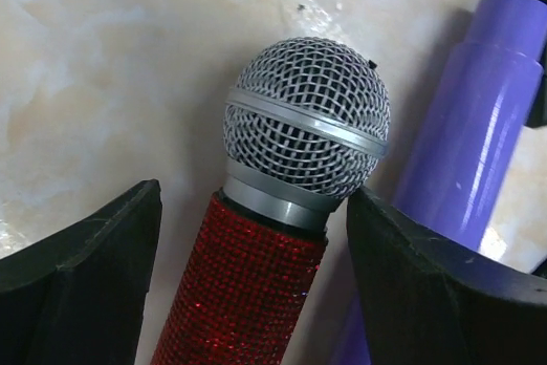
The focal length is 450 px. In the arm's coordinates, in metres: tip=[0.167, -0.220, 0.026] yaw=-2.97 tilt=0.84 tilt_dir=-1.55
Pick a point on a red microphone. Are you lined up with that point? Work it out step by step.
Red microphone: pixel (308, 108)
Going straight down, the gripper lands at: (249, 196)
Offset right in the picture ≈ 0.010 m
Offset up in the picture ≈ 0.028 m
Picture right, in the arm's axes = (cos(yaw), sin(yaw)) = (cos(-2.97), sin(-2.97)) = (-0.985, -0.171)
Picture up, in the arm's axes = (-sin(yaw), cos(yaw)) = (0.171, -0.985)
Move = offset right * picture right + offset up * picture up = 0.010 * (-0.985, -0.171) + 0.028 * (0.171, -0.985) = (-0.005, -0.029) m
Goal = tip + move = (0.167, -0.220) + (-0.005, -0.029) = (0.162, -0.249) m
Distance to move = sqrt((-0.005)^2 + (-0.029)^2) = 0.029 m
Lined up (within 0.02 m)? 0.029 >= 0.02, so no
